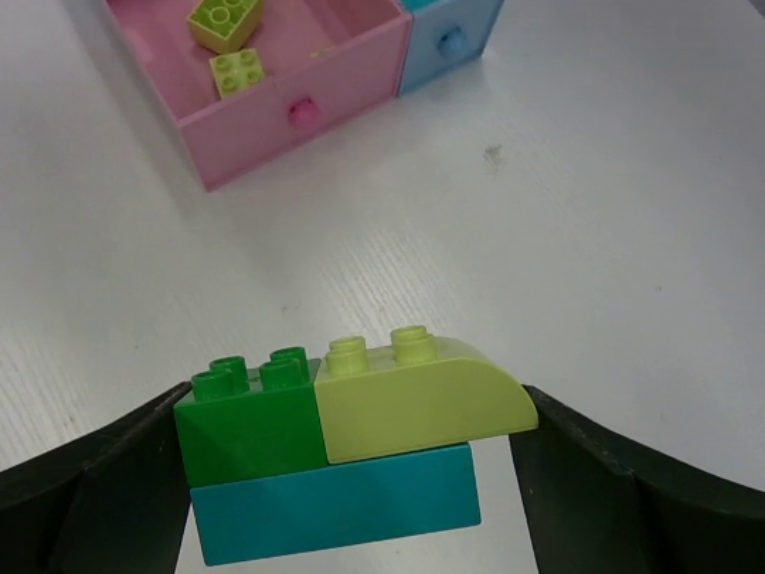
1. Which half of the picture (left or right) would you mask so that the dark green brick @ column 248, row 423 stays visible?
Right.
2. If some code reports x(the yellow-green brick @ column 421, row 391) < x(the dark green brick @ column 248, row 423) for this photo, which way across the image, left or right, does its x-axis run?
Left.
